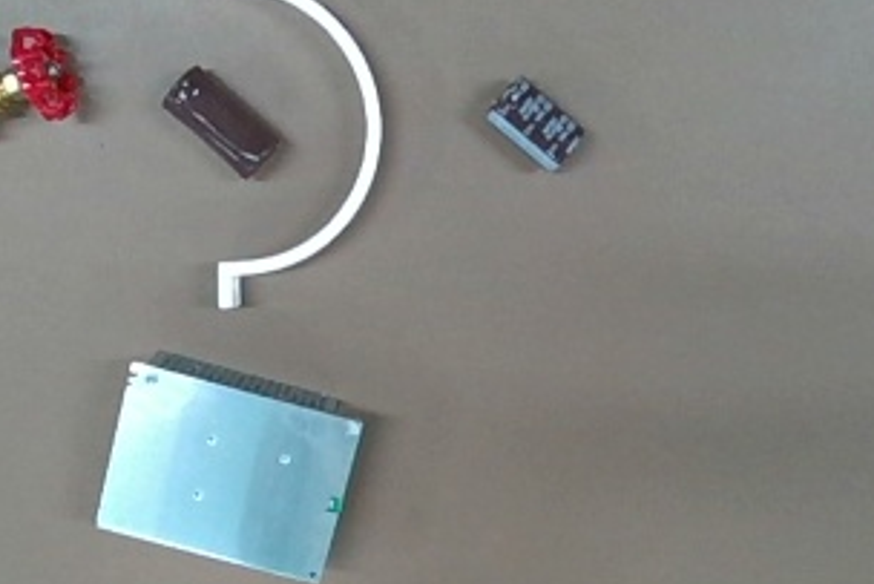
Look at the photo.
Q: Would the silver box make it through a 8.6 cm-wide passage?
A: no
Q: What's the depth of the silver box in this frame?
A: 61 cm
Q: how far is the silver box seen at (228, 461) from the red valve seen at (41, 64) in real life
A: 23 cm
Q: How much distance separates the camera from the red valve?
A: 58 cm
